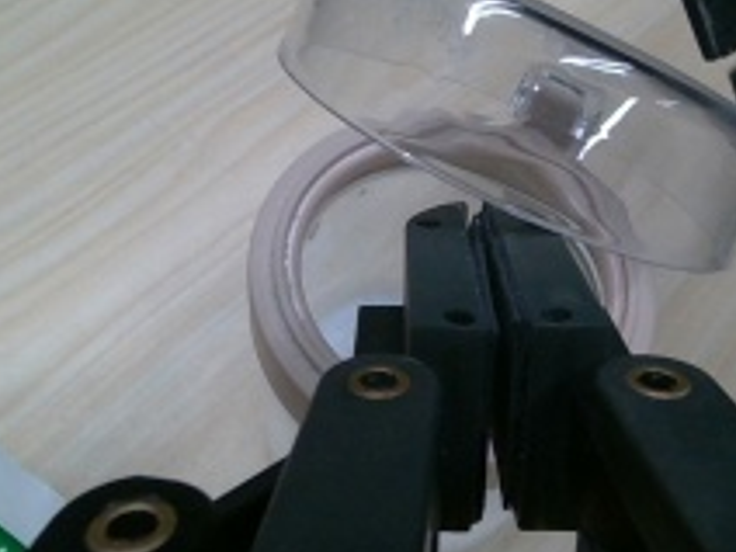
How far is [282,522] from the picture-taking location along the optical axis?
0.057m

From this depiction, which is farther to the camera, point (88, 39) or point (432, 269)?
point (88, 39)

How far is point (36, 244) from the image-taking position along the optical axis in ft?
0.815

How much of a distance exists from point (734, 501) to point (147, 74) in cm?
27.5

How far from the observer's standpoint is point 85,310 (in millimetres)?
238

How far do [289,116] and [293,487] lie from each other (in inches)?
9.33

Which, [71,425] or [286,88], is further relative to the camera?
[286,88]

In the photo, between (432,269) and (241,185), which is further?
(241,185)

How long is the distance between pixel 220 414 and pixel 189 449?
0.013 m

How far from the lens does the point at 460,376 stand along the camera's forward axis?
83 millimetres

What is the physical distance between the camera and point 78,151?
0.269m

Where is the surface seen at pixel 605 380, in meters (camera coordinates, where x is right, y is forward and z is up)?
(0.024, 0.073, -0.010)

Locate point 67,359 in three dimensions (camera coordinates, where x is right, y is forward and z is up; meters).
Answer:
(-0.088, 0.230, -0.025)

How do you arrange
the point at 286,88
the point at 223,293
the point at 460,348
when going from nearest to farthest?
1. the point at 460,348
2. the point at 223,293
3. the point at 286,88

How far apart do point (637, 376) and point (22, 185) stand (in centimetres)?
23.8

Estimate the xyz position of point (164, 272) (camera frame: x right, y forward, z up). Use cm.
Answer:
(-6.4, 24.7, 0.1)

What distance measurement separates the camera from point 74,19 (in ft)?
0.991

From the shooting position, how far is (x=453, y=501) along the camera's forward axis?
81 millimetres

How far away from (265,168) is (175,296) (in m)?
0.058

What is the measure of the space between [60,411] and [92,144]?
9.9 centimetres

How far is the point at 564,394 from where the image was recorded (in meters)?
0.081

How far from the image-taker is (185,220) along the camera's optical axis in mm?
257

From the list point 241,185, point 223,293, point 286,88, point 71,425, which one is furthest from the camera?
point 286,88
